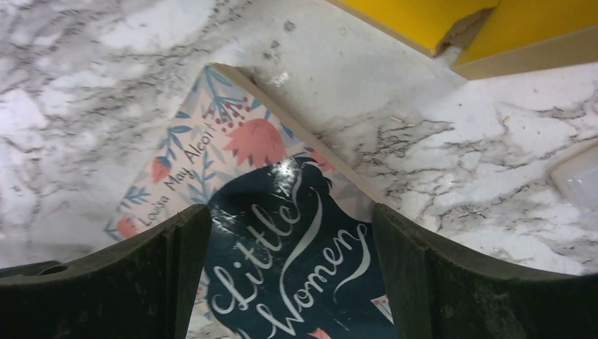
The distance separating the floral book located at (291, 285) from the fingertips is 50 mm.
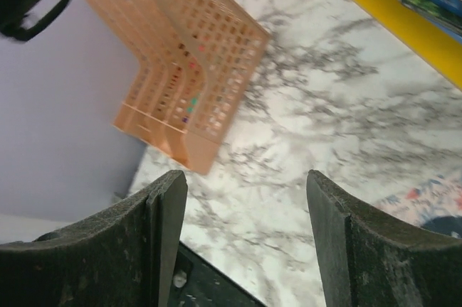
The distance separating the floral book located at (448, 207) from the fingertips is 273 mm.
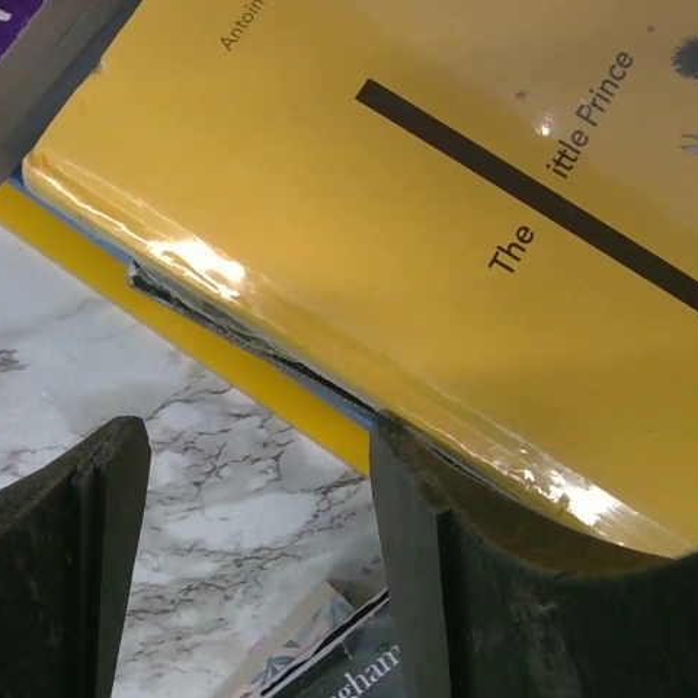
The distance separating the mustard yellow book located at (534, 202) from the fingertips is 81 mm.
